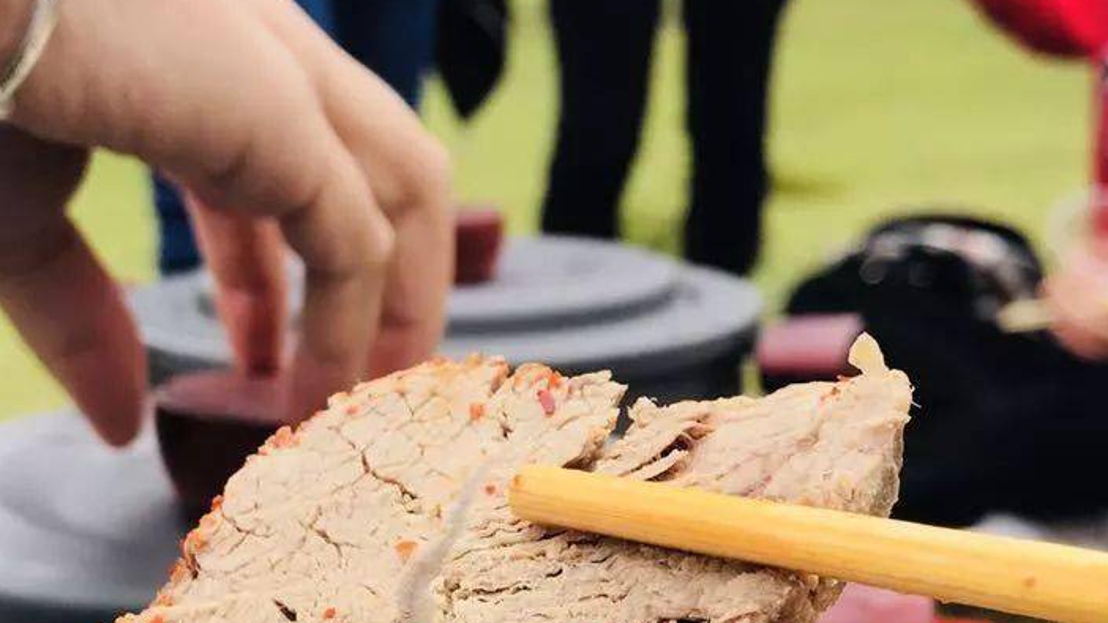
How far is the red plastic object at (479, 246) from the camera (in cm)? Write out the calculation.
Edge pixels: (480, 207), (478, 286)
Real span: about 2.0 cm
Apparent span = sqrt((480 - 478)^2 + (286 - 207)^2) = 79 px
Focal length: about 1980 px
Distance from the camera = focal length * real span / apparent span = 1980 * 2.0 / 79 = 50.1 cm
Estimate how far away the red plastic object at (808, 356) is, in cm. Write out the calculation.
Edge pixels: (755, 350), (860, 333)
Real span: about 2.4 cm
Apparent span = sqrt((860 - 755)^2 + (350 - 333)^2) = 106 px
Distance from the camera = focal length * real span / apparent span = 1980 * 2.4 / 106 = 44.8 cm
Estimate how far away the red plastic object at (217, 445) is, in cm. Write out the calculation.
Edge pixels: (195, 372), (195, 523)
Real span: about 2.6 cm
Apparent span = 523 - 372 = 151 px
Distance from the camera = focal length * real span / apparent span = 1980 * 2.6 / 151 = 34.1 cm
